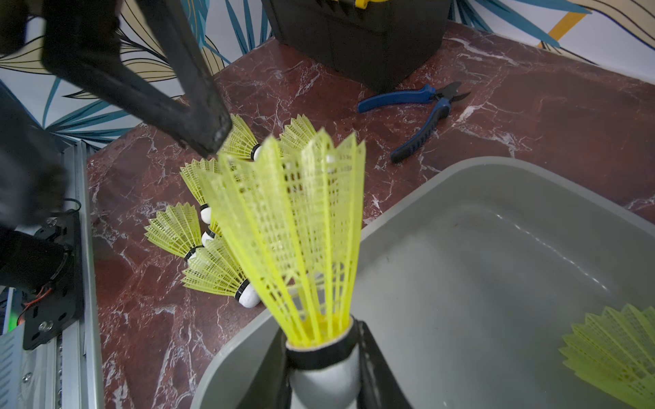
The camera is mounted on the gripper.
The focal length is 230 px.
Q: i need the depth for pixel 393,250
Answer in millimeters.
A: Close to 244 mm.
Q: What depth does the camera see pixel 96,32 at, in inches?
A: The depth is 3.3 in.
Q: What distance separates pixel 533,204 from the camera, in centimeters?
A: Its depth is about 21.0 cm.
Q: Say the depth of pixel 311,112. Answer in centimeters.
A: Estimated at 39.0 cm.
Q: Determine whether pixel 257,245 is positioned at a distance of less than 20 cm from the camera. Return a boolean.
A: true
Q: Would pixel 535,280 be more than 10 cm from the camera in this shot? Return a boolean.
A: true
